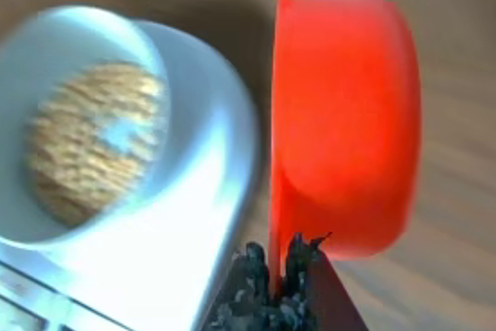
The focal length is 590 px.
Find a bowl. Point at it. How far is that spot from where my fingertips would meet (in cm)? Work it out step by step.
Where the fingertips would meet: at (261, 306), depth ≈ 9.5 cm
Bowl: at (74, 38), depth ≈ 31.0 cm
Ahead = object depth - fingertip depth = 31.0 - 9.5 = 21.5 cm
Right of the fingertips ≈ -10.0 cm
Down from the fingertips ≈ -6.3 cm
Straight-line distance = √(ahead² + right² + down²) = √(21.5² + (-10.0)² + (-6.3)²) = 24.5 cm
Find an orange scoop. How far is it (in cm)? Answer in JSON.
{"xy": [345, 69], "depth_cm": 10.7}
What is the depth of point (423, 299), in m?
0.282
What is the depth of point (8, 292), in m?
0.335
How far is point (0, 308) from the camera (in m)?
0.334
